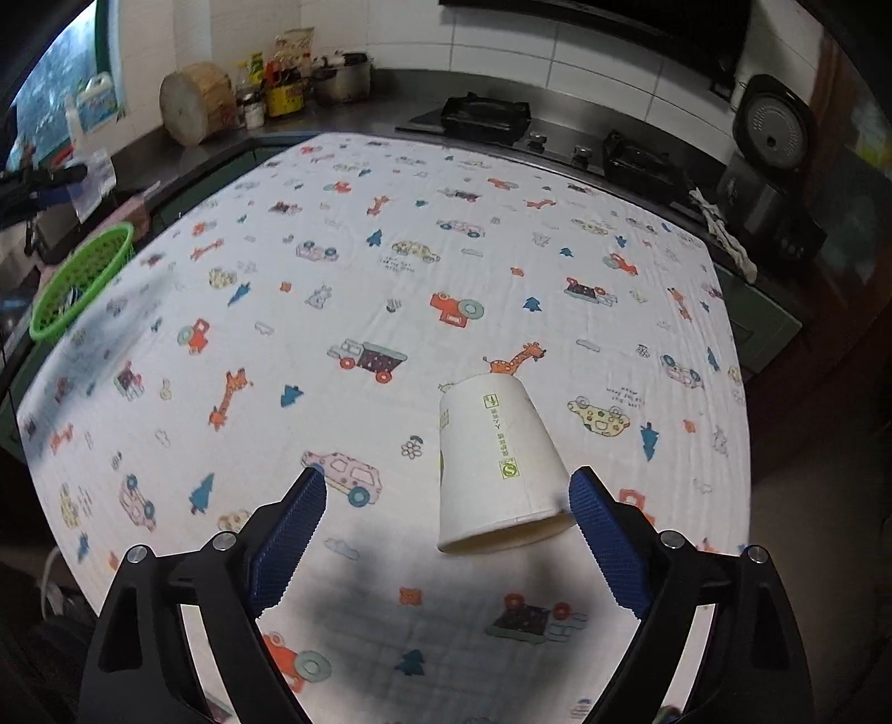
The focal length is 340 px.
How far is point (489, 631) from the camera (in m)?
0.152
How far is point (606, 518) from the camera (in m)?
0.082
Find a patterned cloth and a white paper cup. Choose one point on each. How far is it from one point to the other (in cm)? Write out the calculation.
Patterned cloth: pixel (301, 323), depth: about 26.4 cm
White paper cup: pixel (503, 473), depth: about 14.5 cm
Difference across the image: about 16.8 cm
Depth difference = 26.4 - 14.5 = 11.9 cm
Total distance = sqrt(difference across the image^2 + depth difference^2) = sqrt(16.8^2 + 11.9^2) = 20.6 cm
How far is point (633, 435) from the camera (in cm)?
22.5
